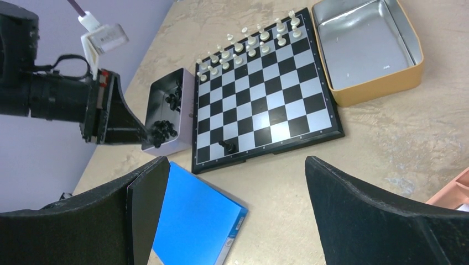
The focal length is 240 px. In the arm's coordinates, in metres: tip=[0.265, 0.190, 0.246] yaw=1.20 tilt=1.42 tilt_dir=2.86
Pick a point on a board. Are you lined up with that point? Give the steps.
Board: at (266, 109)
Going straight down, the gripper lands at: (328, 216)
Offset right in the image ≈ -0.069 m
Offset up in the image ≈ 0.188 m
Image right, in the arm's axes = (cos(yaw), sin(yaw)) = (cos(1.20), sin(1.20)) = (0.362, 0.932)
Image up, in the arm's axes = (-sin(yaw), cos(yaw)) = (-0.932, 0.362)
Move = offset right · image right + offset up · image up = -0.069 · (0.362, 0.932) + 0.188 · (-0.932, 0.362) = (-0.200, 0.004) m
Goal = tip + move = (0.265, 0.190) + (-0.200, 0.004) = (0.065, 0.194) m
Length of the move = √((-0.200)² + 0.004²) = 0.200 m
Lined up (within 0.02 m)? 0.200 ≥ 0.02, so no
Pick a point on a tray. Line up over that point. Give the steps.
Tray: at (370, 49)
Going straight down, the gripper lands at: (328, 216)
Offset right in the image ≈ 0.112 m
Offset up in the image ≈ 0.246 m
Image right, in the arm's axes = (cos(yaw), sin(yaw)) = (cos(1.20), sin(1.20)) = (0.362, 0.932)
Image up, in the arm's axes = (-sin(yaw), cos(yaw)) = (-0.932, 0.362)
Move = offset right · image right + offset up · image up = 0.112 · (0.362, 0.932) + 0.246 · (-0.932, 0.362) = (-0.189, 0.193) m
Goal = tip + move = (0.265, 0.190) + (-0.189, 0.193) = (0.076, 0.383) m
Length of the move = √((-0.189)² + 0.193²) = 0.270 m
Lined up already (within 0.02 m)? 0.270 ≥ 0.02, so no
